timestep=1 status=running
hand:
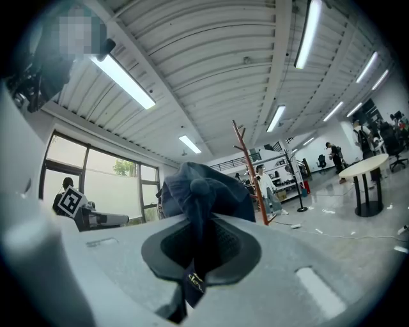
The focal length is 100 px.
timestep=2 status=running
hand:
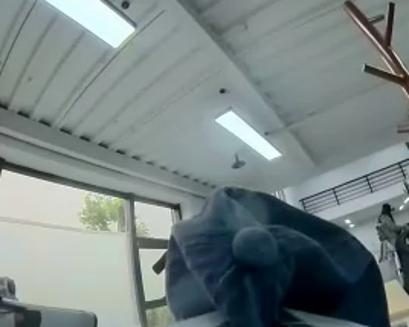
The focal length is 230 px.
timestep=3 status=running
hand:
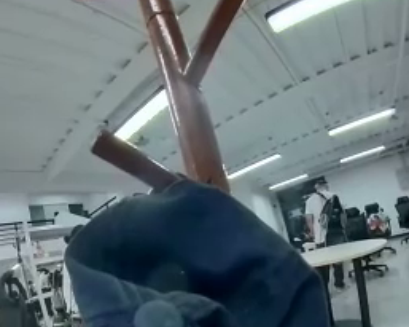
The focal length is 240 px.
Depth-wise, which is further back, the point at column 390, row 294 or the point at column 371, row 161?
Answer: the point at column 371, row 161
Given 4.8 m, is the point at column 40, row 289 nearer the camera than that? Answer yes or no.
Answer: yes
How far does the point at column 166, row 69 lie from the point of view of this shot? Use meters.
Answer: It's about 0.23 m away.
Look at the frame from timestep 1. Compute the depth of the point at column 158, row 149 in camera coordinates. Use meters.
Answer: It's about 3.13 m away.
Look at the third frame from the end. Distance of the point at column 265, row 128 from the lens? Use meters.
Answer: Close to 3.19 m.
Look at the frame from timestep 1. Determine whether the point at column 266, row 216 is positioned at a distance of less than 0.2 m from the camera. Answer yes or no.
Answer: no
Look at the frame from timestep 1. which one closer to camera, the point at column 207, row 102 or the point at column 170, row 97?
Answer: It looks like the point at column 170, row 97 is nearer.
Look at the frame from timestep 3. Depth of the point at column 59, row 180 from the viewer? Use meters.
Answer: It's roughly 3.64 m from the lens.
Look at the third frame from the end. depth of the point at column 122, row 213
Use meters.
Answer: Looks like 2.03 m.
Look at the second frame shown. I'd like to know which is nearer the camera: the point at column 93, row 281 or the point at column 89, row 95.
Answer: The point at column 89, row 95 is in front.
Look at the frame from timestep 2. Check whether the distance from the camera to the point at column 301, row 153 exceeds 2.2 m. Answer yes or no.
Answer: yes
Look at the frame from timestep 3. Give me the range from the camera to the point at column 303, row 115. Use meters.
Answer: I'd say 4.28 m.
